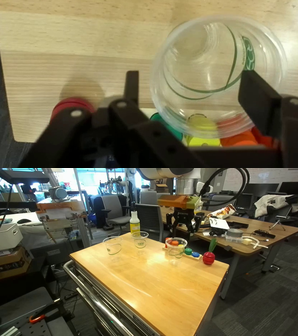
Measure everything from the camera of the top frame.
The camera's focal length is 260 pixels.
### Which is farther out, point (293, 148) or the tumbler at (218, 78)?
tumbler at (218, 78)

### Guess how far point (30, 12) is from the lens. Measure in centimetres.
27.5

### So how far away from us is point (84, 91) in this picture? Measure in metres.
0.310

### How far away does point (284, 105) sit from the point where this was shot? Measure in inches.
4.8

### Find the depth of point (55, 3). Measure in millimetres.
272

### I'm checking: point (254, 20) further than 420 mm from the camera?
No

